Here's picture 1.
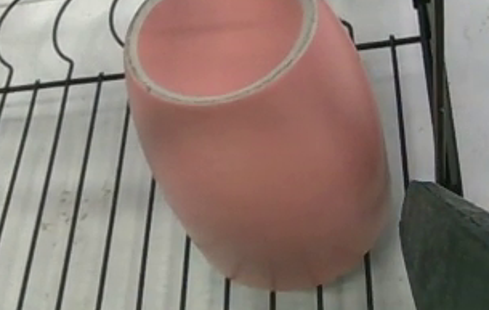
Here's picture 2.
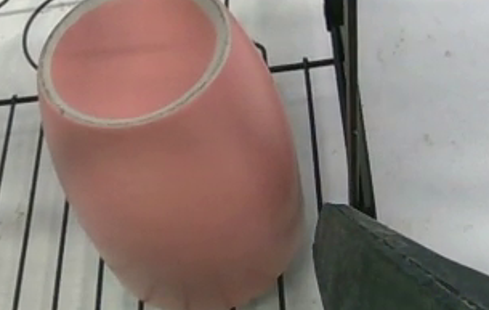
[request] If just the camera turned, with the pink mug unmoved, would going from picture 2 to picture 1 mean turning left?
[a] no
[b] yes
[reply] [b] yes
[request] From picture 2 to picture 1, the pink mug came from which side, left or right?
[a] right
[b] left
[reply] [b] left
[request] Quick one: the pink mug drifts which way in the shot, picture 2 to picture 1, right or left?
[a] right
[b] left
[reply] [a] right
